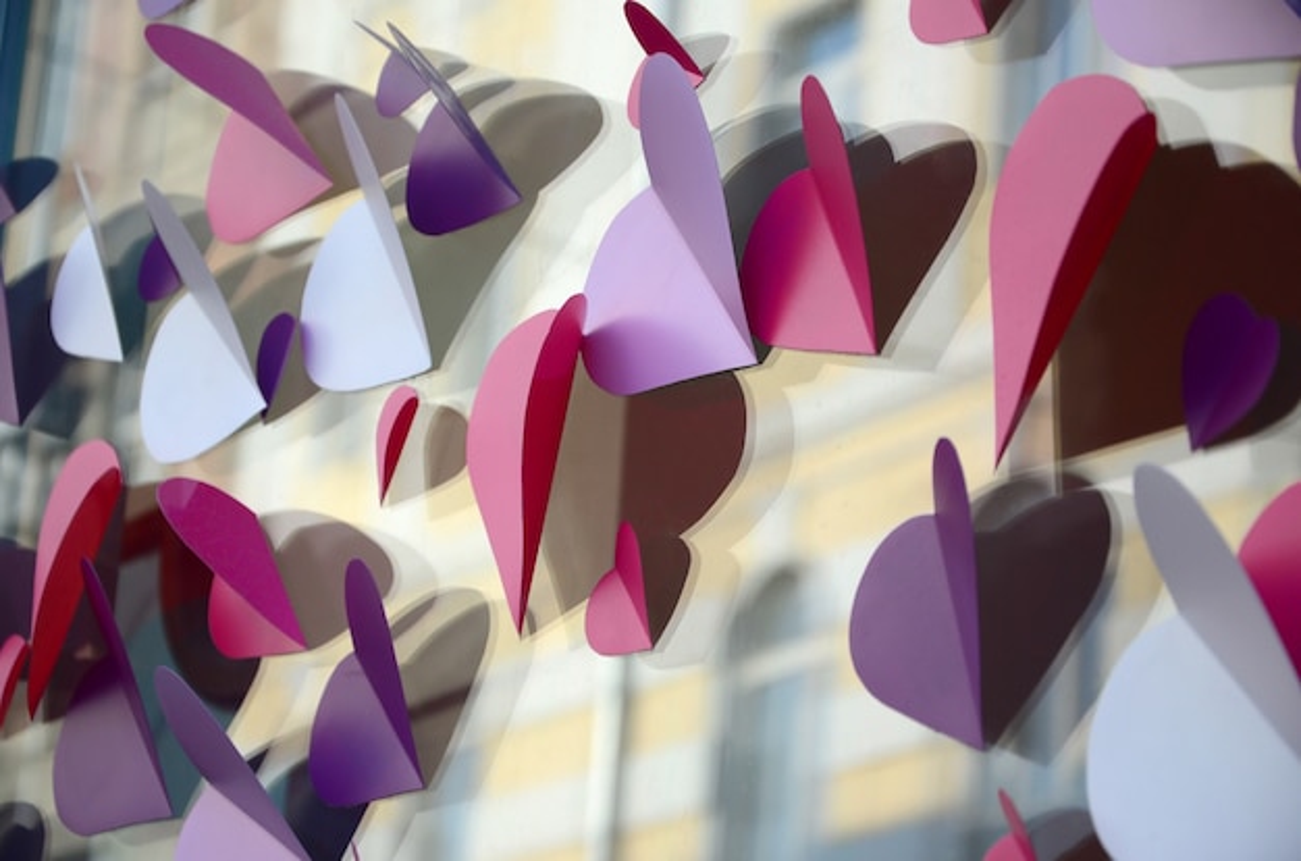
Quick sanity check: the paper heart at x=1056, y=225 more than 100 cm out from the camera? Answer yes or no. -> No
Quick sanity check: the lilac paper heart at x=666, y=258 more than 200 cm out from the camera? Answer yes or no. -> No
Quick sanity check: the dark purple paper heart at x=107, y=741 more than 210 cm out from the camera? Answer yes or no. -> No
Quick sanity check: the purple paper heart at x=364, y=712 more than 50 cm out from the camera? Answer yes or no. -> Yes
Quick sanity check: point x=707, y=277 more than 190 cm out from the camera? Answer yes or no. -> No
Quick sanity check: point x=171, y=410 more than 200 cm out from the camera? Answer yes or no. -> No
